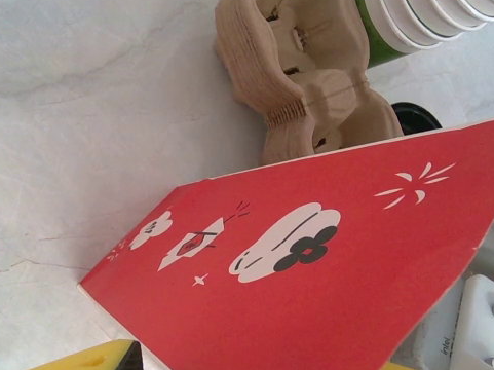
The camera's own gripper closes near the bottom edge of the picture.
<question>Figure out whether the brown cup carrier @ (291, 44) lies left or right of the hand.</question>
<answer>right</answer>
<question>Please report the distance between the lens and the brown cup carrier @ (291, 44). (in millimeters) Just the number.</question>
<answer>334</answer>
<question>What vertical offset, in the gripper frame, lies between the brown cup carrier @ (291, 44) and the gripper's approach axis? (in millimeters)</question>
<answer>up 48</answer>
